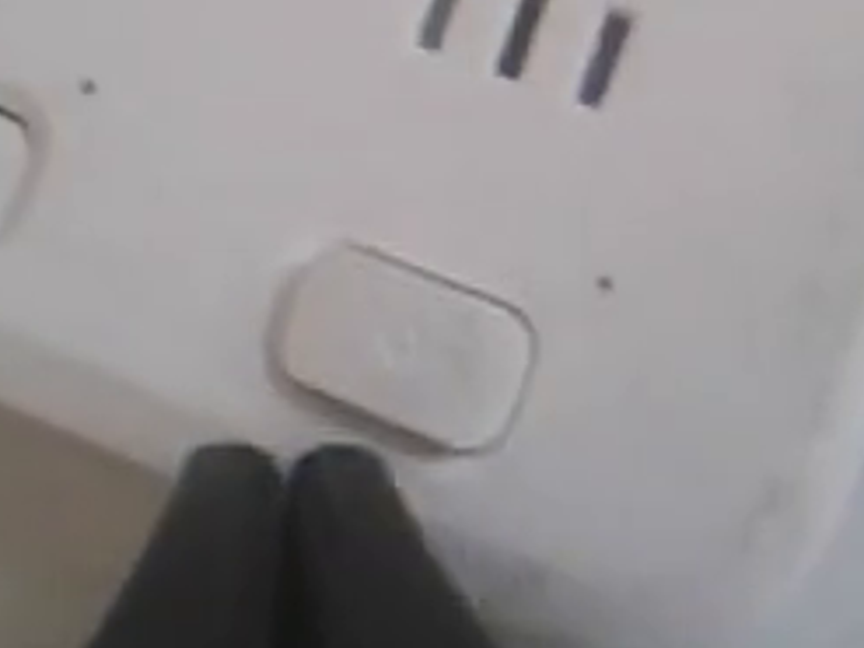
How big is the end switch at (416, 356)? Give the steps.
Actual size ≈ 1.8 cm
Opposite edges: (284, 300), (519, 400)
Size in pixels = sqrt((519 - 284)^2 + (400 - 300)^2) = 255 px
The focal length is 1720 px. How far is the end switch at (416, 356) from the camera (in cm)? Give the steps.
Depth = focal length * actual size / size in pixels = 1720 * 1.8 / 255 = 12.1 cm
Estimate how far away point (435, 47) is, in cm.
12.5
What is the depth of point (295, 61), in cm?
12.6
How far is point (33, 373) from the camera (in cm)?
12.6
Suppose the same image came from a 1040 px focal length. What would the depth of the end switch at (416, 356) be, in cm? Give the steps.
Depth = focal length * actual size / size in pixels = 1040 * 1.8 / 255 = 7.3 cm
